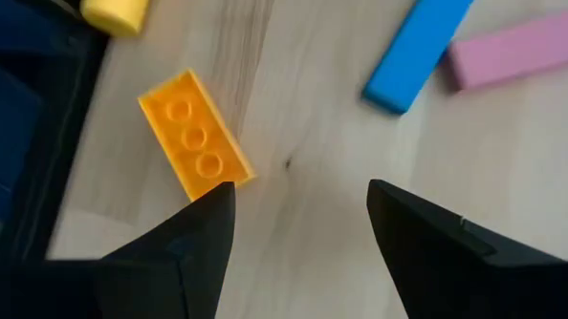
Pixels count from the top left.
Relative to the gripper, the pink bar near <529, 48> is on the right.
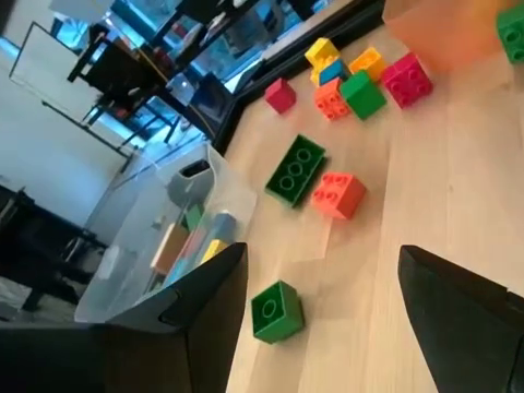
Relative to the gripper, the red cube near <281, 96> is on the left.
